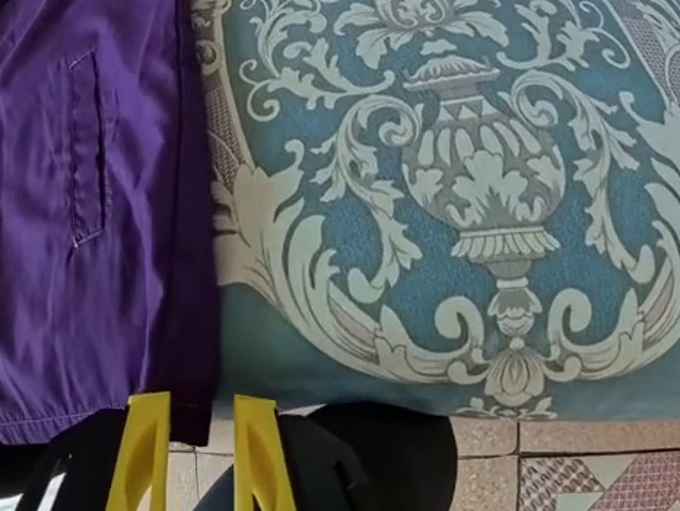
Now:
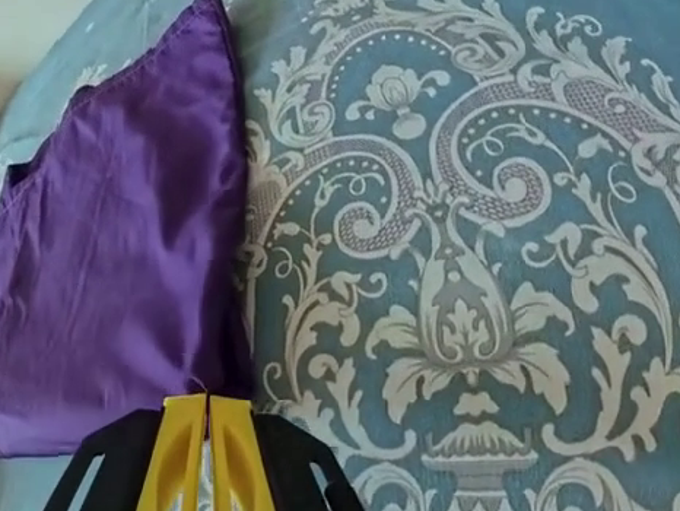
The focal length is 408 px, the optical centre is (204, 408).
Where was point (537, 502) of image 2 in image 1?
[512, 99]
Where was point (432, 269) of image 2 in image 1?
out of view
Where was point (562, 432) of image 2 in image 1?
[512, 56]
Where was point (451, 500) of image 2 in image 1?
[439, 108]
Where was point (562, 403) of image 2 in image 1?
[506, 40]
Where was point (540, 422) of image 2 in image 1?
[493, 51]
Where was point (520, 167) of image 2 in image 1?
out of view
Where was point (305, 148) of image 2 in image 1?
out of view
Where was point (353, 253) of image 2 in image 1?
out of view
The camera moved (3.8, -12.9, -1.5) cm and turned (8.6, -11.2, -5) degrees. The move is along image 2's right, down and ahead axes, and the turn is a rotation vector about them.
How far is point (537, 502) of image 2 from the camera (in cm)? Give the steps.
In image 1: (512, 99)
Lens distortion: too large to triangulate
Depth by eye ≈ 11.2 cm
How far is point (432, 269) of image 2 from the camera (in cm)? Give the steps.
In image 1: out of view, so can't triangulate
Depth by eye ≈ 14.8 cm
